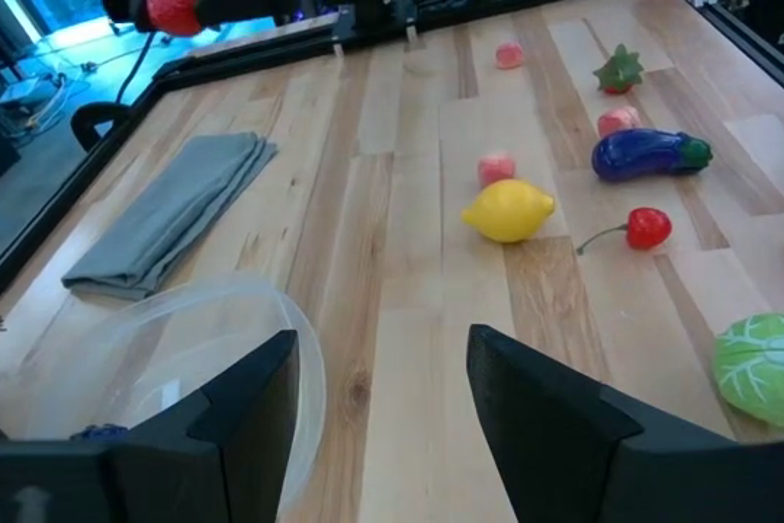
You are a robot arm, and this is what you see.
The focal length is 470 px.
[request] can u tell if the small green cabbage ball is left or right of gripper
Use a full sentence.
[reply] In the photo, the small green cabbage ball is found to the right of the gripper.
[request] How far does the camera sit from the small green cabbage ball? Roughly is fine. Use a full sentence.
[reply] The scene depth at the small green cabbage ball is 0.21 m.
